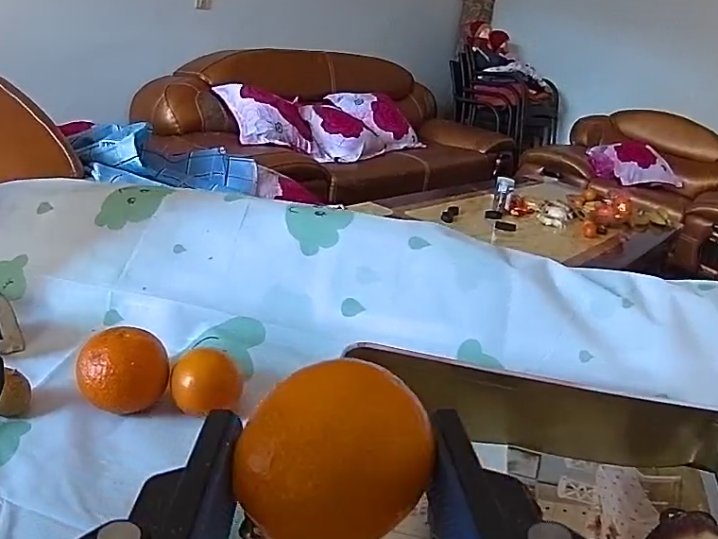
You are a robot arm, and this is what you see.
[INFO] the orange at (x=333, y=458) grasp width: 37 millimetres
